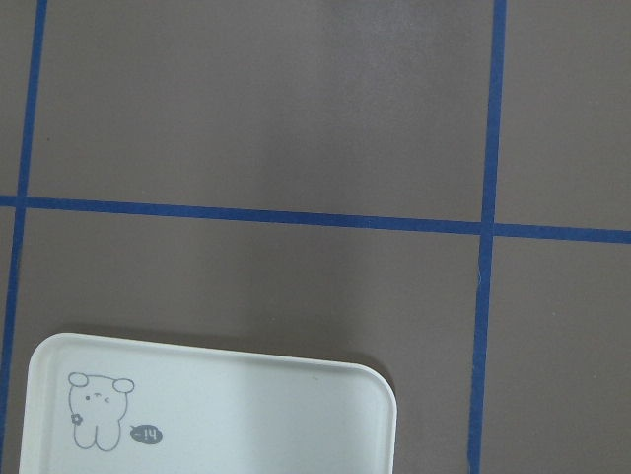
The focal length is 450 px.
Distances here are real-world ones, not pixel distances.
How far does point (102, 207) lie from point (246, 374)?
0.19 m

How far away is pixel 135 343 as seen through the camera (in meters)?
0.38

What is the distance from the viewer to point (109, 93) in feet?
1.32

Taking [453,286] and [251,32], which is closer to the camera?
[453,286]

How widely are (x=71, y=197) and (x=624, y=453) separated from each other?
0.50 m

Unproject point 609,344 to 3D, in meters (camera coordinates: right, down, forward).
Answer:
(0.227, 0.084, 0.349)

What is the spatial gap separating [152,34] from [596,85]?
372mm

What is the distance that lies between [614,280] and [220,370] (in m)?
0.32

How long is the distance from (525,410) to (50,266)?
41.6 centimetres

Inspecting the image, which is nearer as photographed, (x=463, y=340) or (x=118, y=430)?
(x=463, y=340)

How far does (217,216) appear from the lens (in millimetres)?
387

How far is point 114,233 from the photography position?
0.40 meters

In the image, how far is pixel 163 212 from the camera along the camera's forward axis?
39.3 cm

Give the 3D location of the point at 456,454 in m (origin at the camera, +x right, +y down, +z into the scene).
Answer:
(0.112, 0.173, 0.359)

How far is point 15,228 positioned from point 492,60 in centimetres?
43.6

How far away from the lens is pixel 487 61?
367 mm

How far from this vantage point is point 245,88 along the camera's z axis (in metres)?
0.39

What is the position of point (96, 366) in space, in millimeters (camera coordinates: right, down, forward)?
(-189, 113, 390)

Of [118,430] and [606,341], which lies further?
[118,430]

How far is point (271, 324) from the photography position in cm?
37.9

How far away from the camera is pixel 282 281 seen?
379mm
